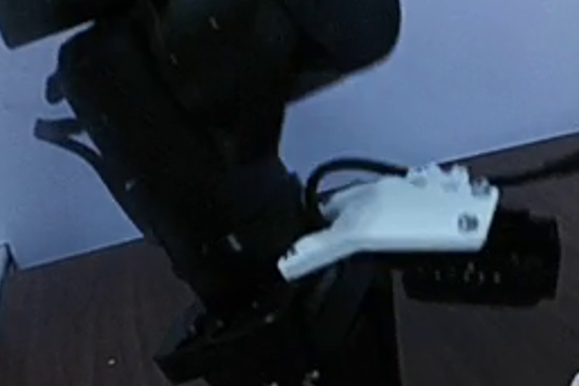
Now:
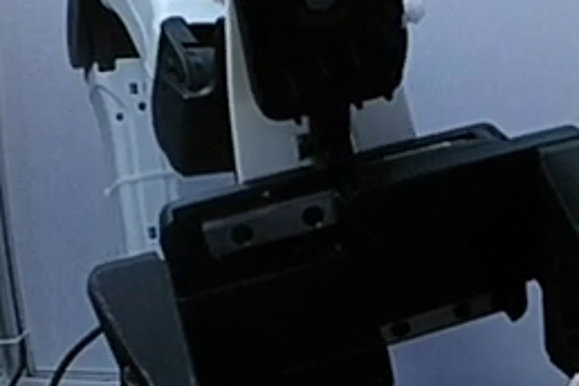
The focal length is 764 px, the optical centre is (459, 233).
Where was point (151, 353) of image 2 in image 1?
moved
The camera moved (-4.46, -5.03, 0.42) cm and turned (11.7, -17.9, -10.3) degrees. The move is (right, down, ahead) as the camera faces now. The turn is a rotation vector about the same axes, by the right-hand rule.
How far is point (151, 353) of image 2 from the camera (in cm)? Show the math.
In image 1: it moved, so can't triangulate
Estimated depth ≈ 15.2 cm
